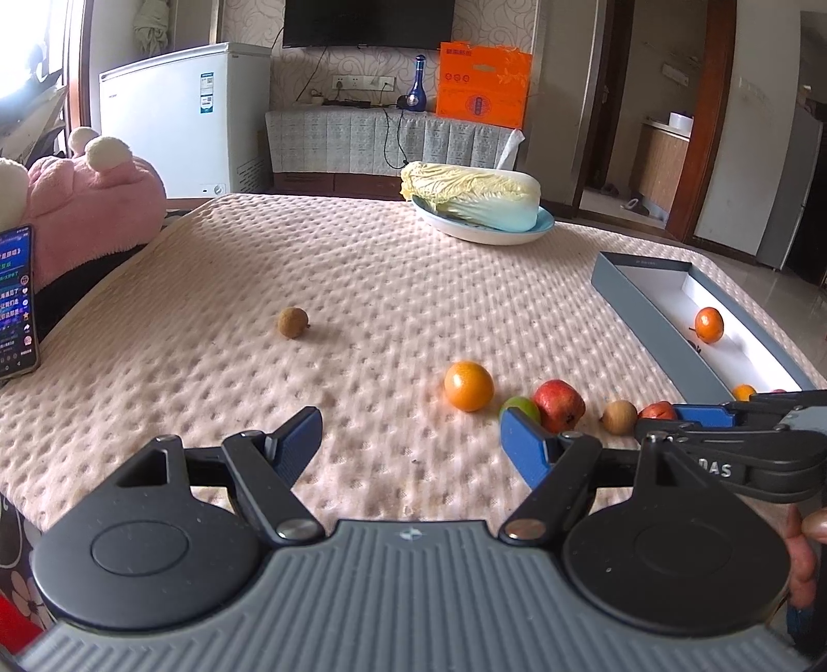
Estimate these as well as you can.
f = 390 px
Input: Given the orange @ 469,385 and the small brown fruit @ 292,322, return the one farther from the camera. Reply in plain English.
Output: Between the small brown fruit @ 292,322 and the orange @ 469,385, the one that lies farther from the camera is the small brown fruit.
Input: From this vantage point, how far off is the pink plush toy @ 93,212 (inches)? Reply in plain English.
Output: The distance between the camera and the pink plush toy @ 93,212 comes out to 11.8 inches.
Input: Set the gripper width for the orange @ 469,385: how wide is it (inches)? Reply in plain English.
Output: The width of the orange @ 469,385 is 1.3 inches.
